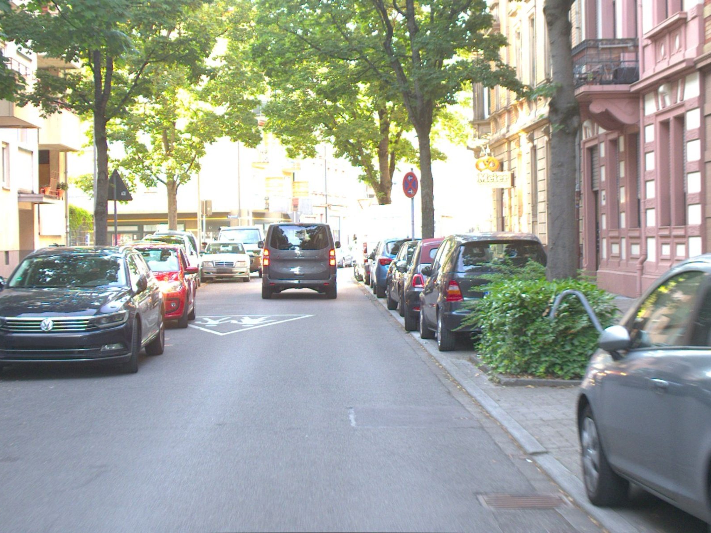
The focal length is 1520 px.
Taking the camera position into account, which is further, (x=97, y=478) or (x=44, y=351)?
(x=44, y=351)

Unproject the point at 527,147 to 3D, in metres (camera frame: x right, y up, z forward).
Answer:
(5.24, 3.61, 46.52)

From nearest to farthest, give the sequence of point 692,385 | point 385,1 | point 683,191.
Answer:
point 692,385 < point 683,191 < point 385,1

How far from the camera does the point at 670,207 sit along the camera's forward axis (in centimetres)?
2818

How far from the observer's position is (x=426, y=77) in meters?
38.8

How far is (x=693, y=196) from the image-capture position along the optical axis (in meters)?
26.9

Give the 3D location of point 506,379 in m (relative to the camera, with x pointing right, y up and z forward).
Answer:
(1.60, -1.20, 16.20)

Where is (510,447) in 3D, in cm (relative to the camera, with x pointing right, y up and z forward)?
(119, -138, 1176)

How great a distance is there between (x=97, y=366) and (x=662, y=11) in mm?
15691

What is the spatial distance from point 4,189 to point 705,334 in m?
35.3

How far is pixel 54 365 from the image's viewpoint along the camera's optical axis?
1690cm

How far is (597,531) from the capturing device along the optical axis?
839 centimetres

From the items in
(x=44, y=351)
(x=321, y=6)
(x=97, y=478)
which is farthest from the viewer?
(x=321, y=6)

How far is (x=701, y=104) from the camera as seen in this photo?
2570 centimetres

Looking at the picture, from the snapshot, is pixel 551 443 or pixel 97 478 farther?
pixel 551 443

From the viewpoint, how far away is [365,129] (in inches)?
1995

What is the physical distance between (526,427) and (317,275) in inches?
943

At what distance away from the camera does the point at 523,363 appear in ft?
52.6

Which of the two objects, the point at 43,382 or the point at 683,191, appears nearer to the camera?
the point at 43,382

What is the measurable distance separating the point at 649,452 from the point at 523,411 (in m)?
6.33

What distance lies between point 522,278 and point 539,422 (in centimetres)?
540

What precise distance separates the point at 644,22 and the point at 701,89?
5629mm

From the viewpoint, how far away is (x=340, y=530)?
27.2 ft
